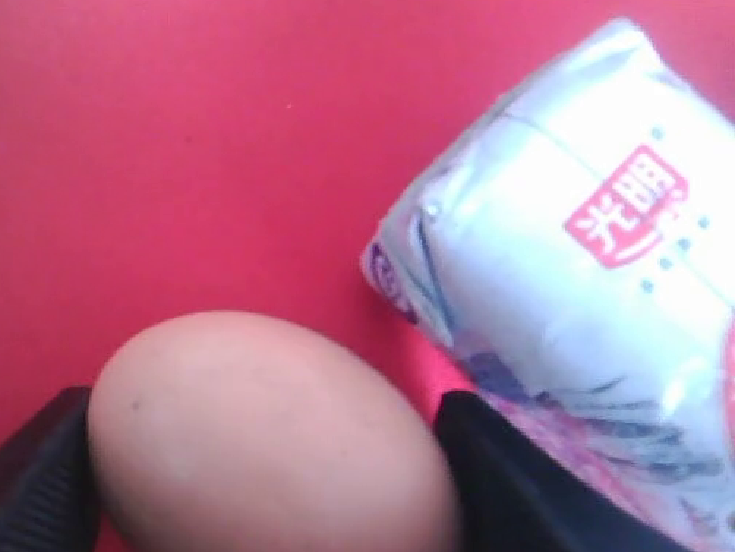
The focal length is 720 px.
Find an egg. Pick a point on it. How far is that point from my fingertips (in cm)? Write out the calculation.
Where the fingertips would meet: at (274, 444), depth: about 12.0 cm
Egg: at (275, 482), depth: about 8.8 cm
Forward = object depth - fingertip depth = 8.8 - 12.0 = -3.2 cm
Right of the fingertips: about 0.0 cm
Down from the fingertips: about -0.4 cm
Total distance = sqrt(forward^2 + right^2 + down^2) = sqrt((-3.2)^2 + 0.0^2 + (-0.4)^2) = 3.2 cm
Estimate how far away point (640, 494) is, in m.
0.10
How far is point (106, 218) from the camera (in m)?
0.14
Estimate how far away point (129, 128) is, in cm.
14.0
